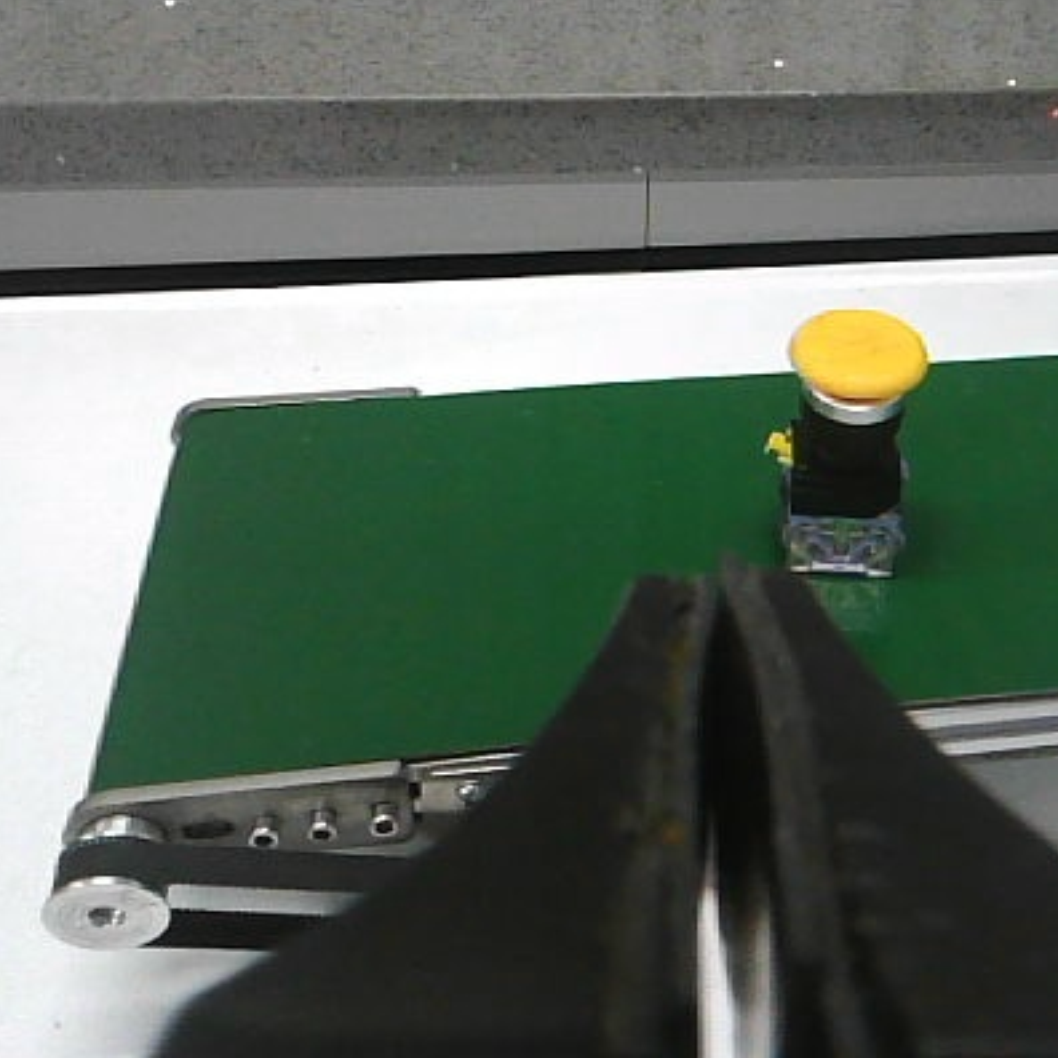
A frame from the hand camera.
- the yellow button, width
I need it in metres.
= 0.036
